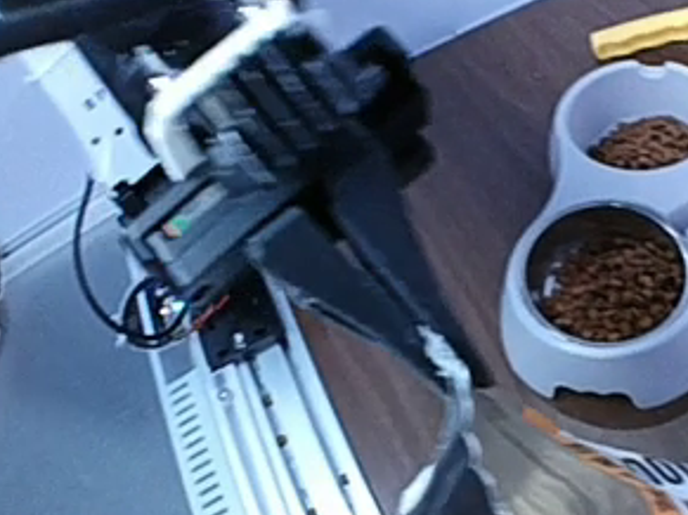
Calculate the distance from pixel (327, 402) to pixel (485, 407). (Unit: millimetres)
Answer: 376 millimeters.
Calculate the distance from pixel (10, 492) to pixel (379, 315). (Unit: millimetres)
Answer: 550 millimeters.
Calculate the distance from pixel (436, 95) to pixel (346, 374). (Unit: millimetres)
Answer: 304 millimeters.
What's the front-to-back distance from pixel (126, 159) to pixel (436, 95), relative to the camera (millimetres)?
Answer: 200 millimeters.
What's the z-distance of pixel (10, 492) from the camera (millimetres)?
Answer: 645 millimeters.
